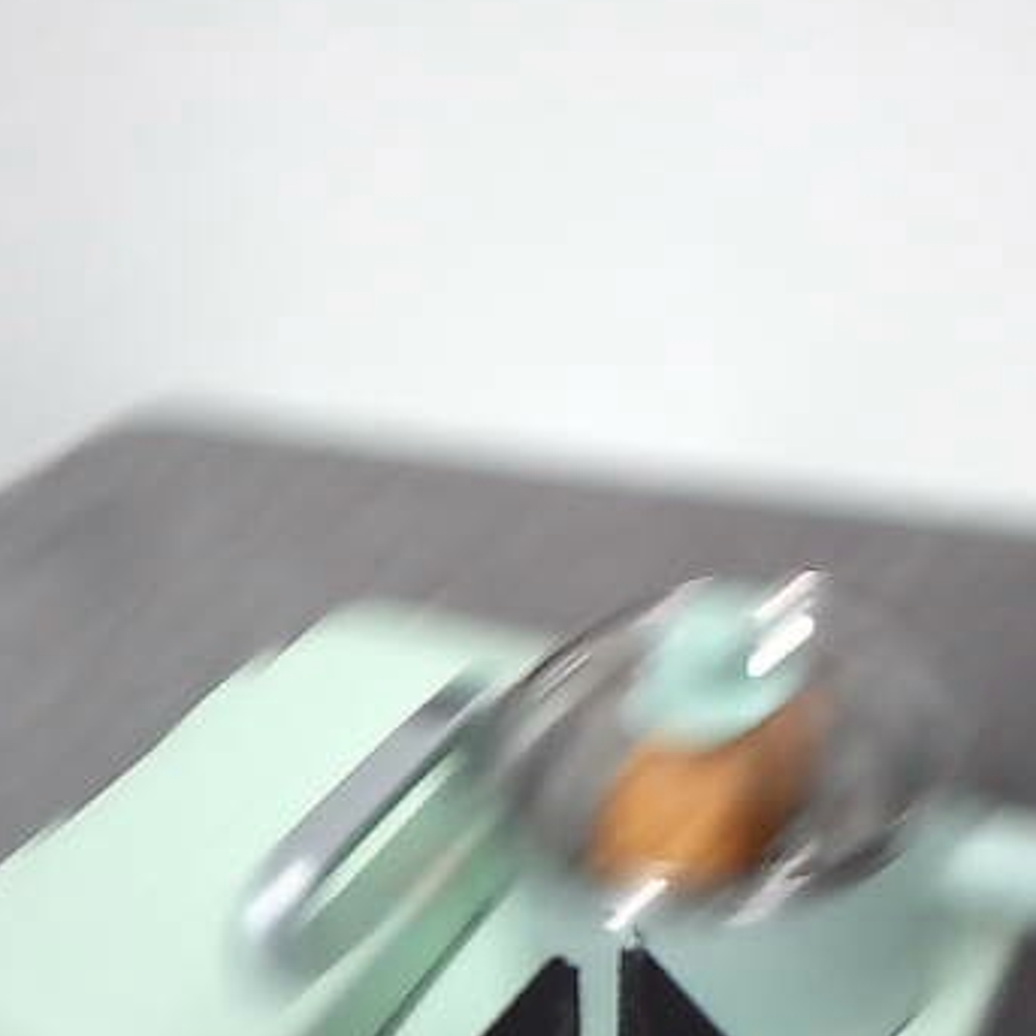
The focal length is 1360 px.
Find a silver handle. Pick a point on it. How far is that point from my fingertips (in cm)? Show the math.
Where the fingertips would meet: pixel (602, 1002), depth: about 12.3 cm
Silver handle: pixel (276, 913), depth: about 44.7 cm
Forward = object depth - fingertip depth = 44.7 - 12.3 = 32.4 cm
Right of the fingertips: about -10.5 cm
Down from the fingertips: about 4.9 cm
Distance = sqrt(forward^2 + right^2 + down^2) = sqrt(32.4^2 + (-10.5)^2 + 4.9^2) = 34.4 cm
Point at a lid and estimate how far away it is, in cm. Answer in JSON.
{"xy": [738, 738], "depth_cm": 44.2}
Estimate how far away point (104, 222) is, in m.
1.048
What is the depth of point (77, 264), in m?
1.089
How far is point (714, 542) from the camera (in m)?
0.832
